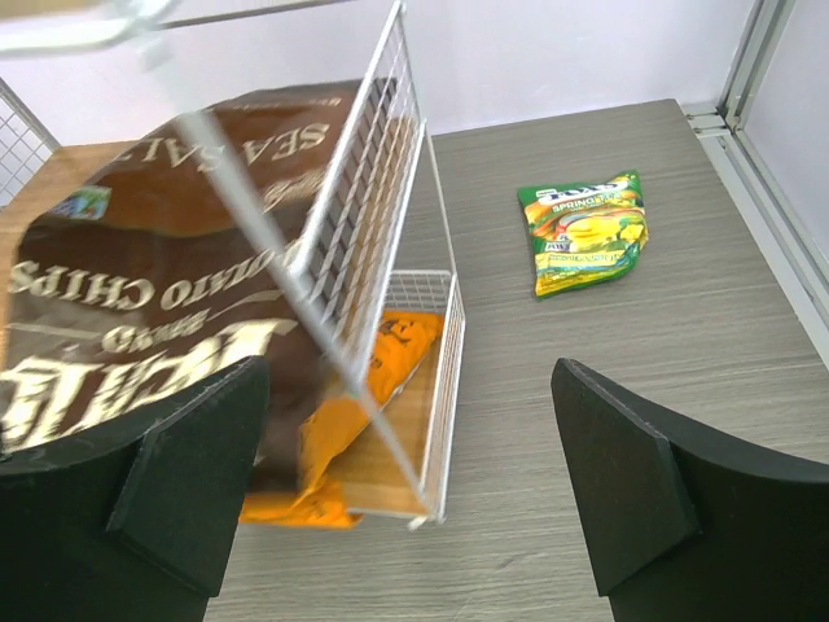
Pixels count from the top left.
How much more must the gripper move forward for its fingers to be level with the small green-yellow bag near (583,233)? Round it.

12 in.

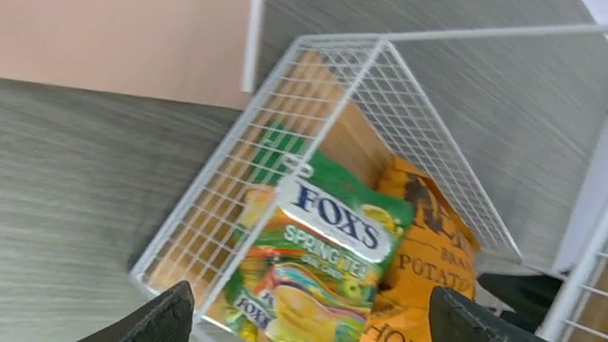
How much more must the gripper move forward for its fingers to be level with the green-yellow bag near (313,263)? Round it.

4 in.

